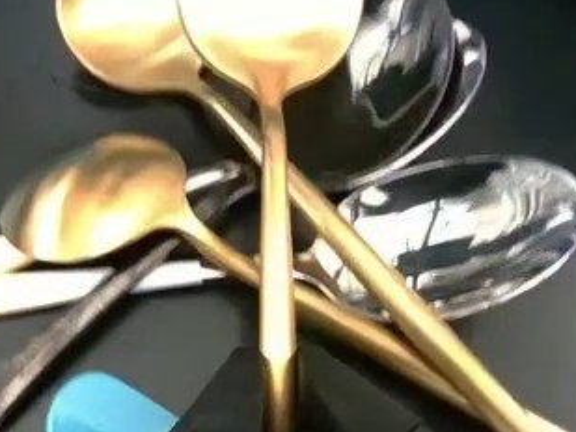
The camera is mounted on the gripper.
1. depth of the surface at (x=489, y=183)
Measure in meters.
0.124 m.
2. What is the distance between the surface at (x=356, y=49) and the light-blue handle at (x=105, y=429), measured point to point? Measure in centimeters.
9.4 cm.
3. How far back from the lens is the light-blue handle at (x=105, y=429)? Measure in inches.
4.0 in.
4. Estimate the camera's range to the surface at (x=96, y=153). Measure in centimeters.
12.2 cm.
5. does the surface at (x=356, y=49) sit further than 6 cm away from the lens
Yes.
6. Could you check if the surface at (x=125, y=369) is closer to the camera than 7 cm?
No.
